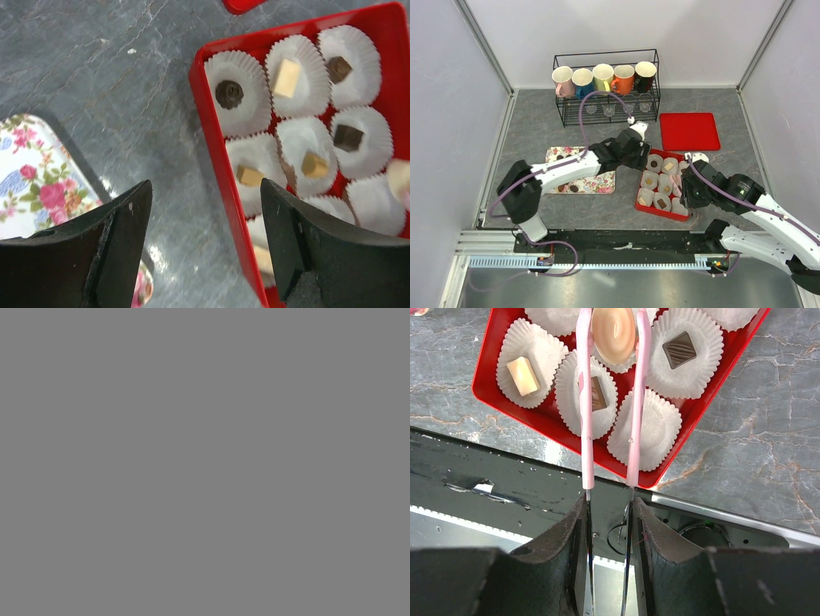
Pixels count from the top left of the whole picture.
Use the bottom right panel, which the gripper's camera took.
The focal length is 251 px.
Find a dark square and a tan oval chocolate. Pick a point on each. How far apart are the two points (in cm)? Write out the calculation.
Dark square: pixel (679, 350), depth ≈ 24.0 cm
Tan oval chocolate: pixel (613, 332), depth ≈ 13.4 cm
Offset across the image ≈ 7.4 cm
Depth offset = 24.0 - 13.4 = 10.6 cm
Straight-line distance = sqrt(offset across the image^2 + depth offset^2) = sqrt(7.4^2 + 10.6^2) = 12.9 cm
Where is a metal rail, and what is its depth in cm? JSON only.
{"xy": [730, 521], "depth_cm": 30.3}
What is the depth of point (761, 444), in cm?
27.1
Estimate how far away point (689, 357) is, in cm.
23.9
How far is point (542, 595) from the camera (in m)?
0.055
